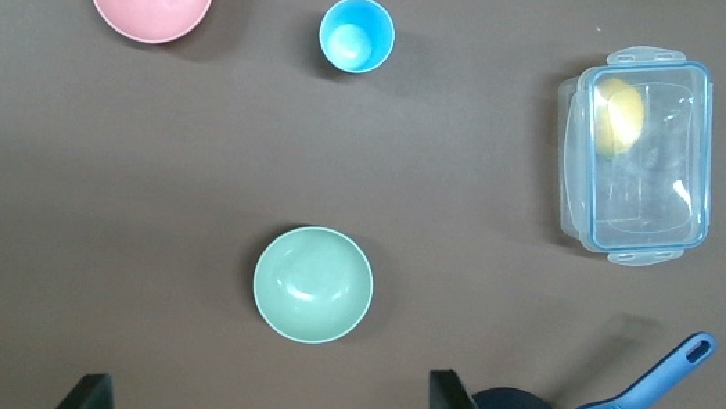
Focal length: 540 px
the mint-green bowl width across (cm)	13.7
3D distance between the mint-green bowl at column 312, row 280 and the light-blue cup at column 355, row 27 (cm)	30.3
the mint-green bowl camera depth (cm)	65.0
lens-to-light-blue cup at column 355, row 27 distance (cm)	61.3
